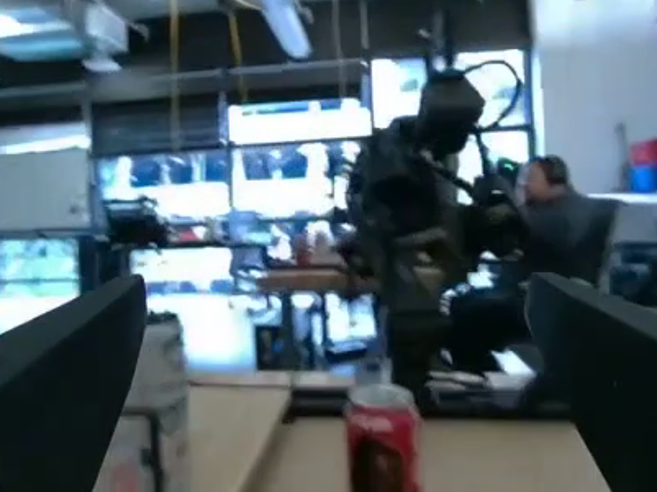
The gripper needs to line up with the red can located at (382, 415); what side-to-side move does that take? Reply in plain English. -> Measured left/right from the fingertips, the red can located at (382, 415) sits 7.0 cm to the right.
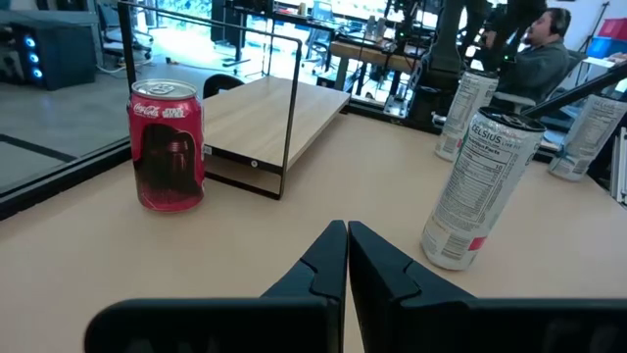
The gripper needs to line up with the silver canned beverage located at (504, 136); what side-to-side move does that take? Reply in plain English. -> Measured left/right from the fingertips, the silver canned beverage located at (504, 136) sits 14.2 cm to the right.
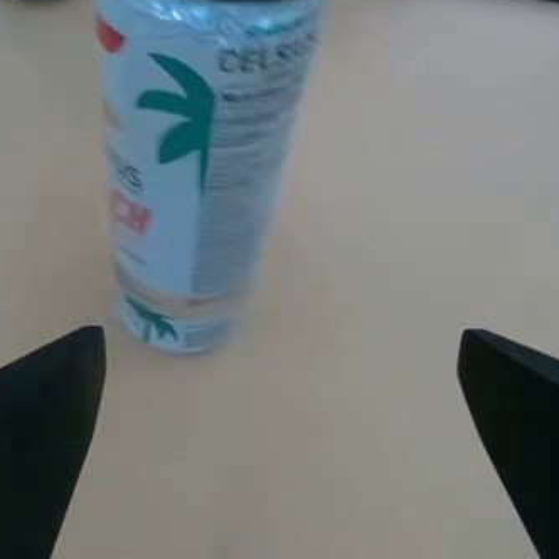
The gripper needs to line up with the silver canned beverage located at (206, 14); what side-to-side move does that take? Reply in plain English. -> Measured left/right from the fingertips, the silver canned beverage located at (206, 14) sits 1.7 cm to the left.
